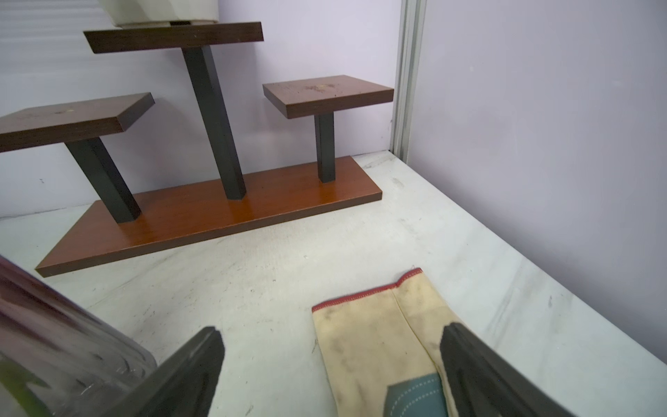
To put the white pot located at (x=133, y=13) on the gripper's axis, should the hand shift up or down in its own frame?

Up

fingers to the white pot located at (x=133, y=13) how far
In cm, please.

Roughly 31.9 centimetres

